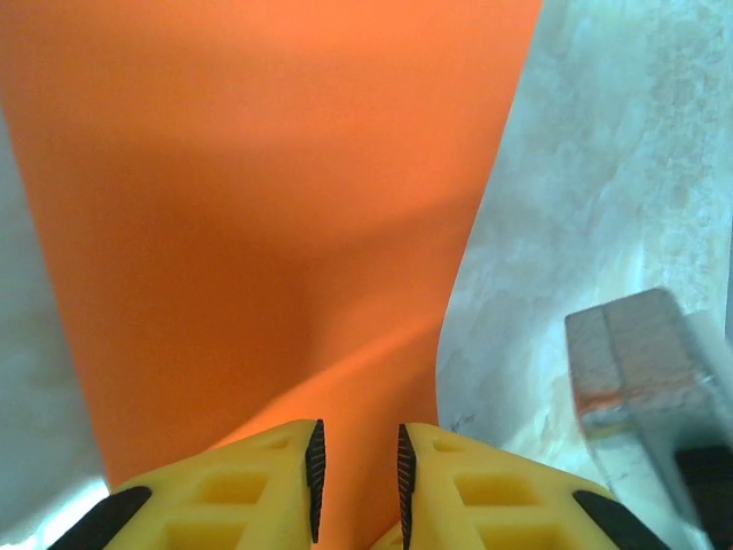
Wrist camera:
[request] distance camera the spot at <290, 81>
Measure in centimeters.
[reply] 11.0 cm
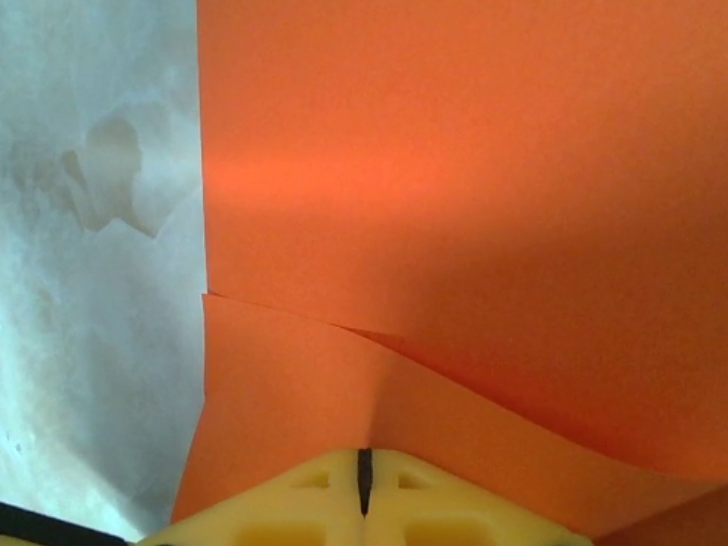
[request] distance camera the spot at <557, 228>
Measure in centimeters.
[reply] 7.0 cm
